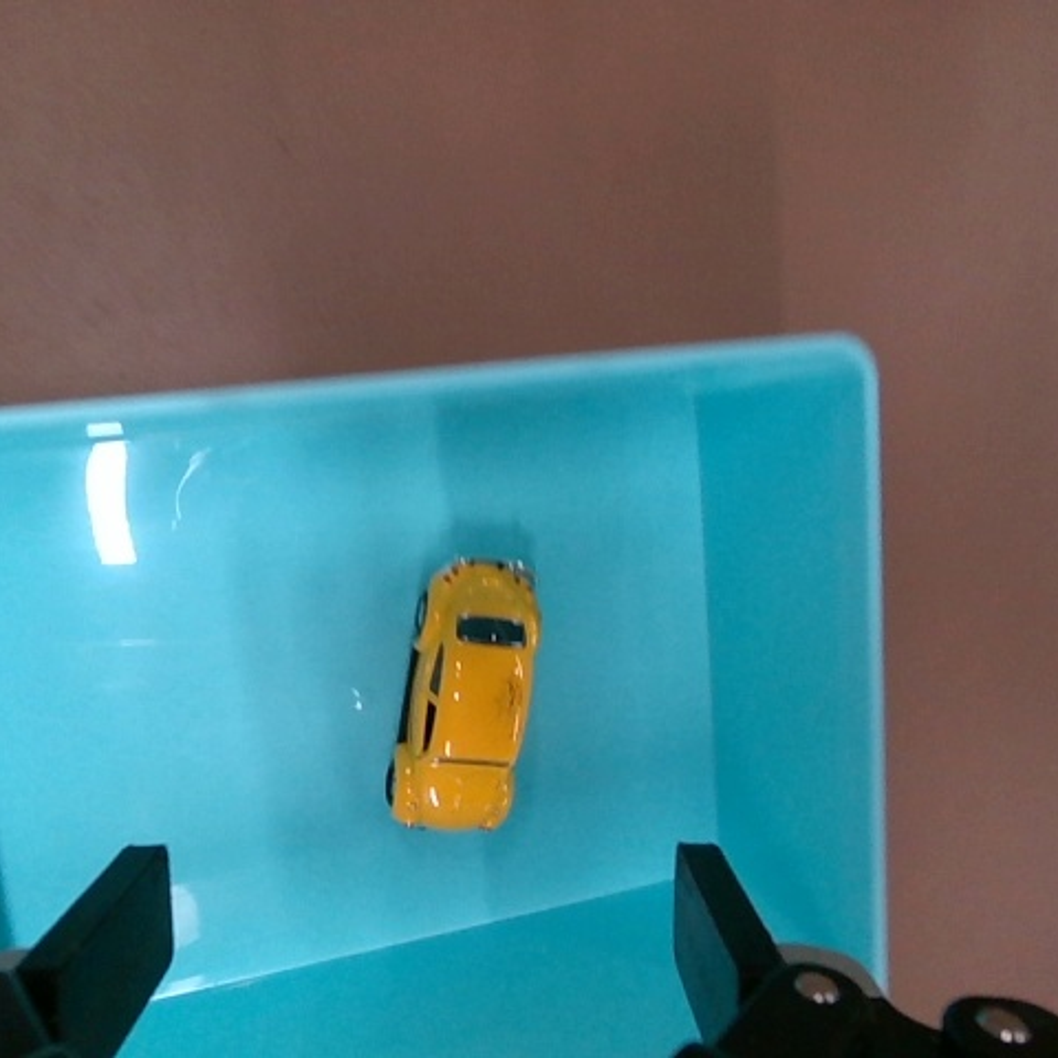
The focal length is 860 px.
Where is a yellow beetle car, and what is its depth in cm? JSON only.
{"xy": [450, 781], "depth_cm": 31.1}
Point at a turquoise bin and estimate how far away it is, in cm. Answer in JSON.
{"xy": [71, 633], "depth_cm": 30.5}
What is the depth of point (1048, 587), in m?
0.41
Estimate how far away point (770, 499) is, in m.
0.31
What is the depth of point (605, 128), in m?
0.33
